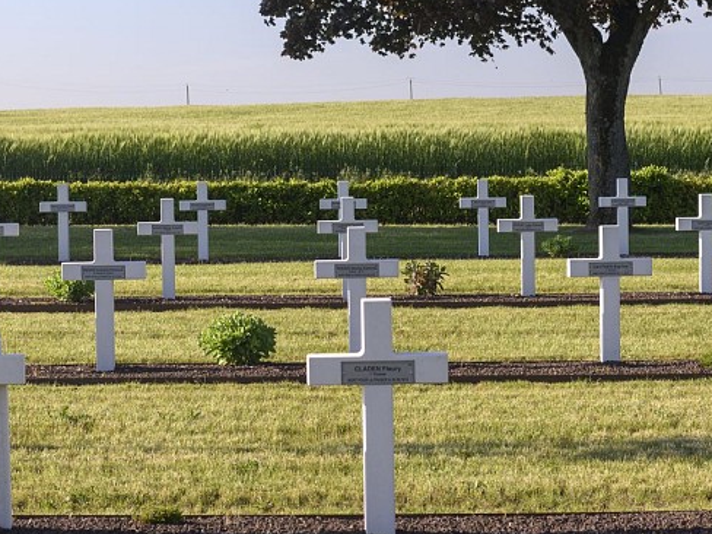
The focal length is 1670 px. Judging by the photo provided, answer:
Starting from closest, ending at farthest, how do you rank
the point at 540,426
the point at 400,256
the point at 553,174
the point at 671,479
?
the point at 671,479
the point at 540,426
the point at 400,256
the point at 553,174

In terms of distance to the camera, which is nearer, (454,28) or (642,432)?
(642,432)

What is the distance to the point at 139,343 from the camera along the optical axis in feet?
52.0

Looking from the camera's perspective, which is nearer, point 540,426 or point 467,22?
point 540,426

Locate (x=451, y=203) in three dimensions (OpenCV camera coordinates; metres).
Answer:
(2.02, -1.34, 35.36)

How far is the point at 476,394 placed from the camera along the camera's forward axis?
1238cm

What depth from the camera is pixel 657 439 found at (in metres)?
10.5

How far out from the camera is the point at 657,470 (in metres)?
9.55

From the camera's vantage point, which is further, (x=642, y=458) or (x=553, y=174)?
(x=553, y=174)

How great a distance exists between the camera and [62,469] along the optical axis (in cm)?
974

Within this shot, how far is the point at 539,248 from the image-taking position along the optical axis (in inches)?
1108

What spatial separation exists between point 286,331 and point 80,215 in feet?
67.8

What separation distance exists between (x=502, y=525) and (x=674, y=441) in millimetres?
2895

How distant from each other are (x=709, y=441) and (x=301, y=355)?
17.1 feet

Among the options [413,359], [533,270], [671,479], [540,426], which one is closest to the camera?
[413,359]

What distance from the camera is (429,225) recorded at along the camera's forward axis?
3502cm

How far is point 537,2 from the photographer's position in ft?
103

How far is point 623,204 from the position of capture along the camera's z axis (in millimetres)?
26693

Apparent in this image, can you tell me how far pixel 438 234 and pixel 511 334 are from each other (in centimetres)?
1533

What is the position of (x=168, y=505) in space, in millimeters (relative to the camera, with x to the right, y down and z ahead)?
(-984, 1252, 8794)

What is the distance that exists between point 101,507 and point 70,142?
3689cm

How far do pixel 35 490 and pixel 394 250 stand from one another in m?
19.1

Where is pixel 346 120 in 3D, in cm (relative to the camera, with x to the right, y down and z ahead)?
(-30, -469, 5332)
